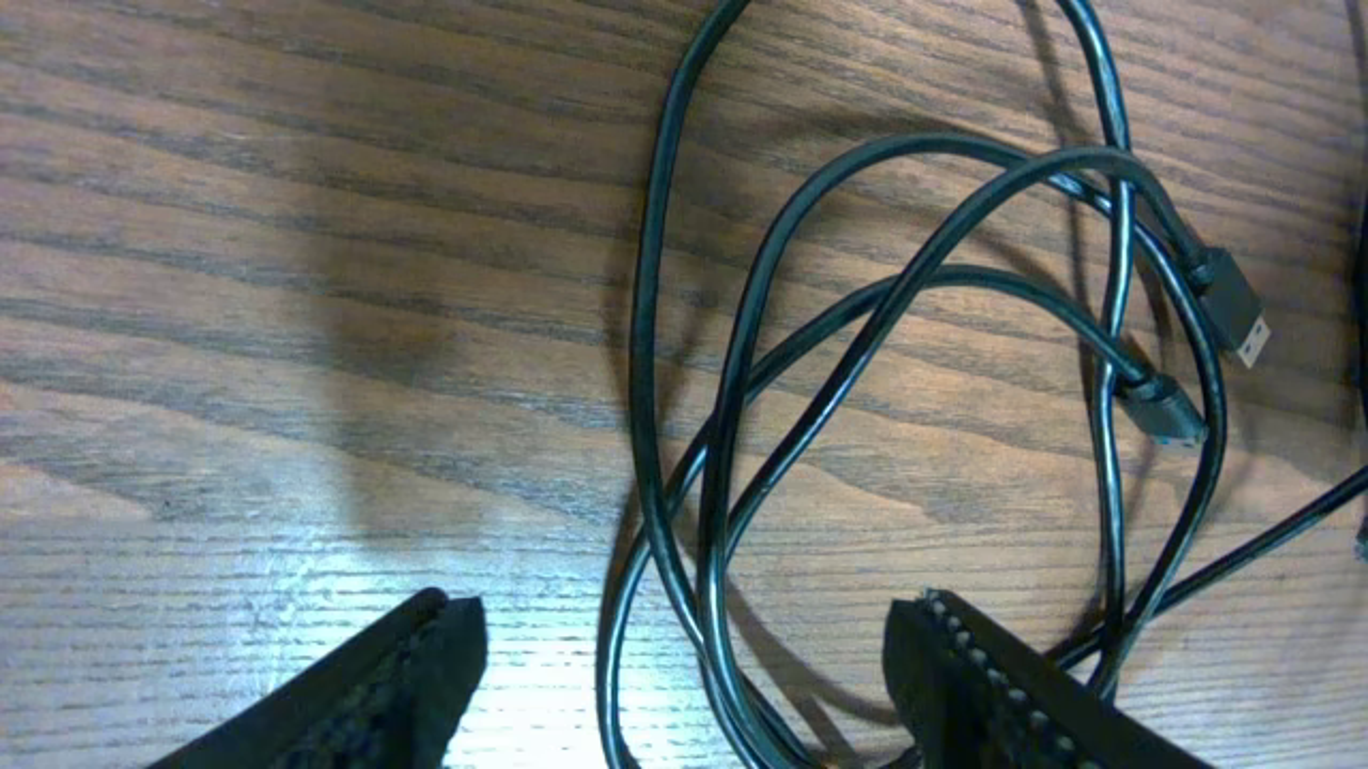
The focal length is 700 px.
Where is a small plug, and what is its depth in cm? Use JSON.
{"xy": [1157, 404], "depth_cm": 17.2}
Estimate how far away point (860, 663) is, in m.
0.17
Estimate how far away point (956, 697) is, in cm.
8.0
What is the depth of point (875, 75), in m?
0.15
